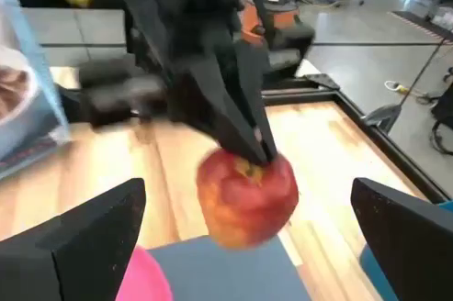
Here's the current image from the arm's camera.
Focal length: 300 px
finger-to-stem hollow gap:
7.4 centimeters
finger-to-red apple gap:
6.5 centimeters
